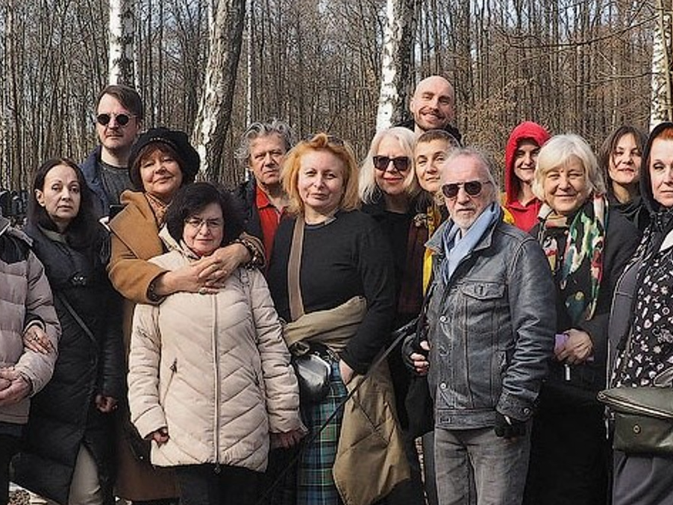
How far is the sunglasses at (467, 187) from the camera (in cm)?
333.1
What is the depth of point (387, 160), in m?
3.792
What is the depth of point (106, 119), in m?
4.055
